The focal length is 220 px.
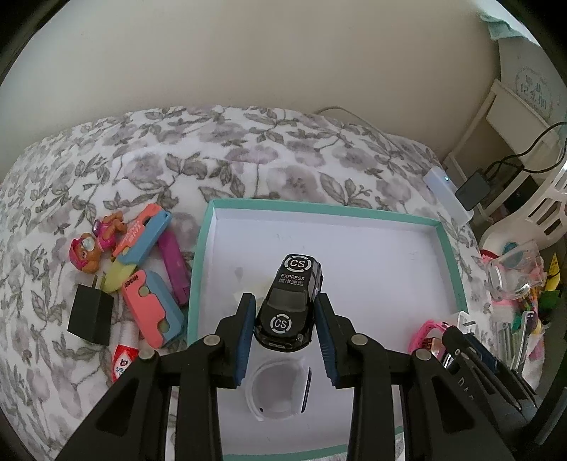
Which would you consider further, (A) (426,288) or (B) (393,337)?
(A) (426,288)

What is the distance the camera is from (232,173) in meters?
0.256

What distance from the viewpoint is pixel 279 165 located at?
27.5cm

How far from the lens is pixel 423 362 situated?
58mm

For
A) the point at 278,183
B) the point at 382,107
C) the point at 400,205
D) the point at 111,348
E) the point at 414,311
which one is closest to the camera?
the point at 111,348

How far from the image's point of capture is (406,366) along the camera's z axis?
2.49 inches

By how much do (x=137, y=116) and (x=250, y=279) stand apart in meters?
0.411

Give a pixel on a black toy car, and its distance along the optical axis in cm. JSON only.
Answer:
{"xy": [288, 305], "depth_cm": 10.8}

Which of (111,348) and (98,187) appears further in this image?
(98,187)

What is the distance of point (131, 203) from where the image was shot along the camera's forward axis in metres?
0.221

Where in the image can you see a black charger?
[90, 316]

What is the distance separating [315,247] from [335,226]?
0.038 m

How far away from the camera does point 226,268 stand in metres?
0.201

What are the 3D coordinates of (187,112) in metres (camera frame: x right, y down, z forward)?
(-0.179, -0.247, 0.327)

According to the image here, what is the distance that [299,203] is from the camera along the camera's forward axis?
0.215 meters

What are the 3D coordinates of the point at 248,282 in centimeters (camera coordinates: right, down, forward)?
(-3.1, 3.5, 19.7)

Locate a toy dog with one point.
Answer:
(89, 252)

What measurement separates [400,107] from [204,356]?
532mm

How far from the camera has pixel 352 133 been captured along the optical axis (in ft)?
1.161

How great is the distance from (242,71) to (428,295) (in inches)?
18.68
